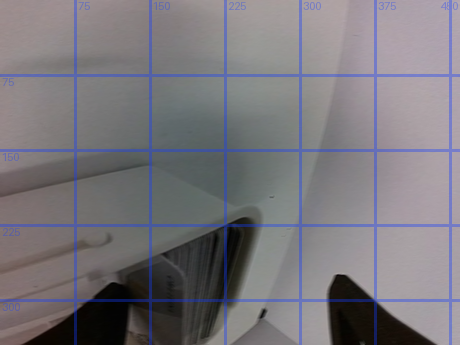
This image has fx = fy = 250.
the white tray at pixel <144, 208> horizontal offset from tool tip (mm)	left: 27
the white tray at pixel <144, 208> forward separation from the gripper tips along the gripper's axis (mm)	7
